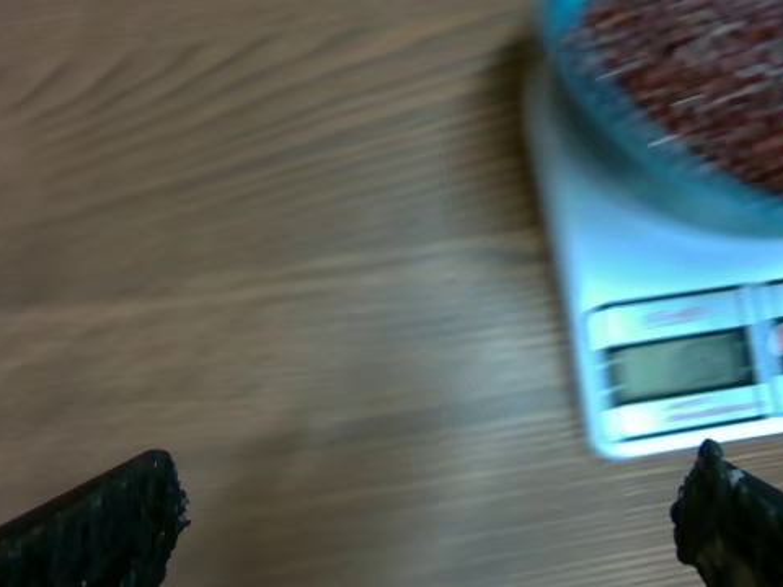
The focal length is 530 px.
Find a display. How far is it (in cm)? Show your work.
Pixel: (694, 364)
Edges: (611, 377), (745, 356)
Apparent span = sqrt((745 - 611)**2 + (377 - 356)**2) = 136 px
Physical span ~ 5.8 cm
Distance = focal length * physical span / apparent span = 530 * 5.8 / 136 = 22.6 cm
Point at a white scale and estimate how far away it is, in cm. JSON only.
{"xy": [752, 336], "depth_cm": 22.1}
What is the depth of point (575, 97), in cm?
15.3
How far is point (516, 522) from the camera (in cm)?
21.9
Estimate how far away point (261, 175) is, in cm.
24.9
